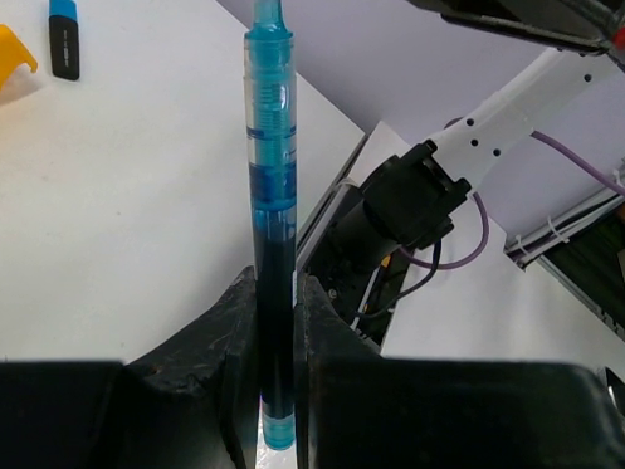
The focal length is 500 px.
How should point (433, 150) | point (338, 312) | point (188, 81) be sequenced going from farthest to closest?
point (188, 81), point (338, 312), point (433, 150)

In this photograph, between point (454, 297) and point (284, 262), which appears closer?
point (284, 262)

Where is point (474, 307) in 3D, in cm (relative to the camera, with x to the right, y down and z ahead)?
(21.0, 9.4, 64.4)

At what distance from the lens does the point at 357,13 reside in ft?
2.240

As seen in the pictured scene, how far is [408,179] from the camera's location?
0.446 m

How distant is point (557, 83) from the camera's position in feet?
1.396

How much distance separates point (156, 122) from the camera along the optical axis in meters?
0.493

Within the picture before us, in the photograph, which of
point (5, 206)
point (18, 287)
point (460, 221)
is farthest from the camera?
point (460, 221)

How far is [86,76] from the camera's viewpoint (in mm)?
473

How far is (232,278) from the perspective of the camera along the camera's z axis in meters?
0.442

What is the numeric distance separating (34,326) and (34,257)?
5.4 cm

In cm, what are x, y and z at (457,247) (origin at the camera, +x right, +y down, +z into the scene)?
(20.2, 1.7, 69.6)

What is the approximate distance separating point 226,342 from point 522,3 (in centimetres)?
8.8

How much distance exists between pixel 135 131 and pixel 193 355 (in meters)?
0.432

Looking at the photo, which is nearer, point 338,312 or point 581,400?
point 581,400

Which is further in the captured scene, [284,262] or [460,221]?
[460,221]

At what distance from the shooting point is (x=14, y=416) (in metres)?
0.031

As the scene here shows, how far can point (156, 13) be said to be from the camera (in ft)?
1.962

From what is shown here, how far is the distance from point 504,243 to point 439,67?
0.296 m

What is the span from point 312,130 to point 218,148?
0.170 meters

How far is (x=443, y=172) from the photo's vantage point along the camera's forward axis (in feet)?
1.453

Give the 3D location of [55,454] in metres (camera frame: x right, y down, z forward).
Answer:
(-0.017, 0.015, 0.032)

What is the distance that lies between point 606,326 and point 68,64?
0.881 meters
